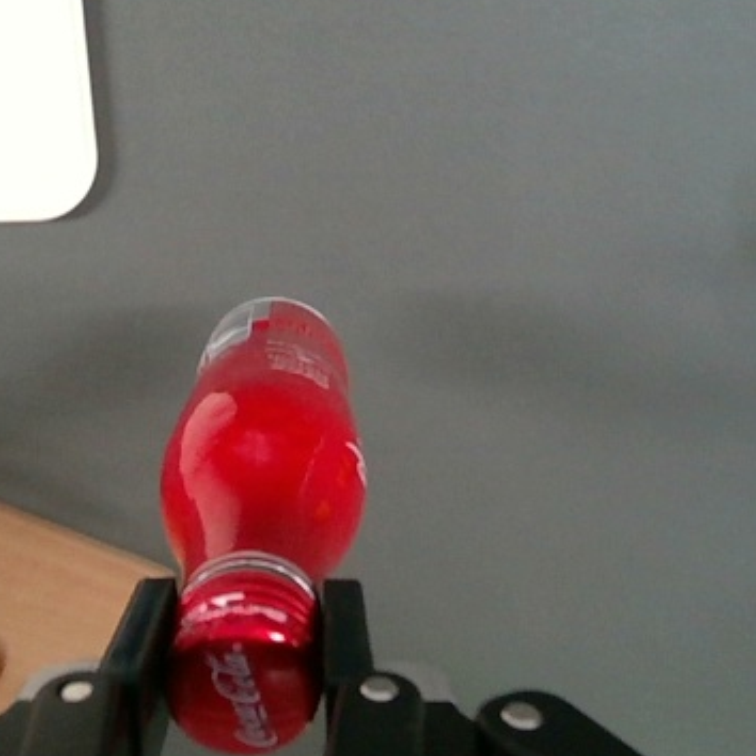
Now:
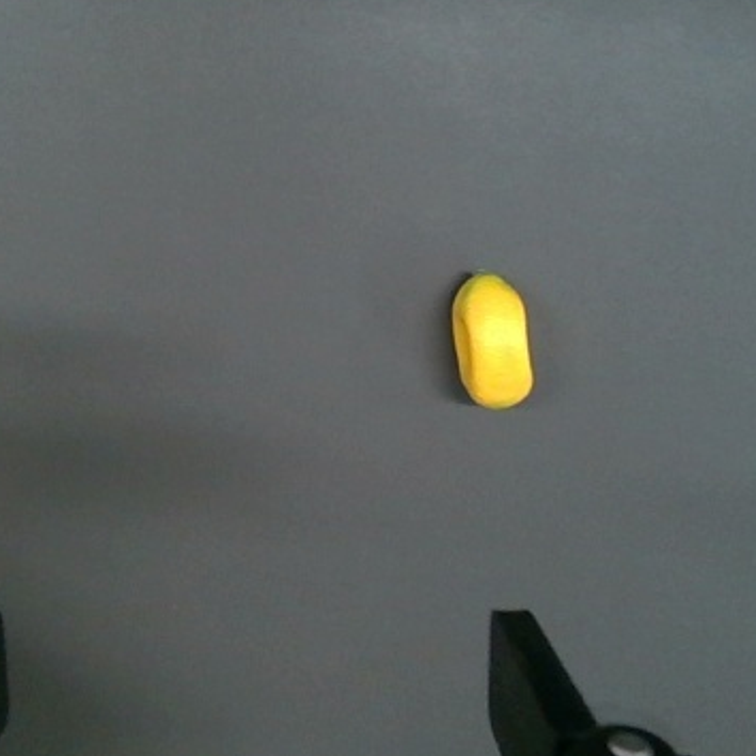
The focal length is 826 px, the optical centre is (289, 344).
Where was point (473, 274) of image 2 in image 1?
out of view
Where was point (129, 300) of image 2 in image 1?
[462, 263]
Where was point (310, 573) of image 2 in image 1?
[666, 541]
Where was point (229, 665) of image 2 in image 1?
[575, 650]
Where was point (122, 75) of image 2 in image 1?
out of view
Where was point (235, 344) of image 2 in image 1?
[585, 299]
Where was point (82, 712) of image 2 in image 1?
hidden
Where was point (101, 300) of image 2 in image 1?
[429, 267]
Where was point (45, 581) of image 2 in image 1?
[371, 588]
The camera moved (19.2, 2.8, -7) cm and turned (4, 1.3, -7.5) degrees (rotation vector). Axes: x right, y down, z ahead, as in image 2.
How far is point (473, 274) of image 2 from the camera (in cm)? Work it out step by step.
Match in image 1: out of view, so can't triangulate
Depth by eye ~ 52.8 cm
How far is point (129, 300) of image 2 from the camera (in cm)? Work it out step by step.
Match in image 1: (462, 263)
Lens distortion: small
Without the rotation = (462, 263) rotated by (-4, -1.3, 7.5) degrees = (447, 343)
Disparity in x = 447 - 129 = 318 px
Pixels from centre = 447 - 289 = 158 px
Depth = (focal length * move right - pixels from centre * move ahead) / disparity = (826 * 19.2 - 158 * (-7)) / 318 = (15859.2 - (-1106)) / 318 = 16965.2 / 318 = 53.3 cm
